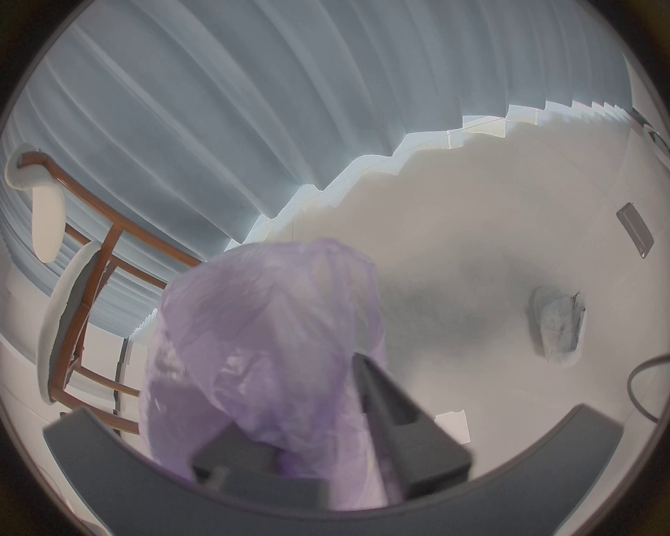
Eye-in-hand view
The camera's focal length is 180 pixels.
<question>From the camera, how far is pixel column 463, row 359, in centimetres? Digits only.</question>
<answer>19.8</answer>
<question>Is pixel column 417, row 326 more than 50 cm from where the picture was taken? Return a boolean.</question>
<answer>False</answer>
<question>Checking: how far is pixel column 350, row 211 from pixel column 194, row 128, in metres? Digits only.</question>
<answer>0.462</answer>
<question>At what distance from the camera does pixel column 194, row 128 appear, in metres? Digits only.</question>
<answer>0.303</answer>
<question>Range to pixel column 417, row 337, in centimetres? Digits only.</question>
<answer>24.5</answer>
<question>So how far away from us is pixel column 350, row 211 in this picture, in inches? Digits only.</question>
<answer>18.0</answer>
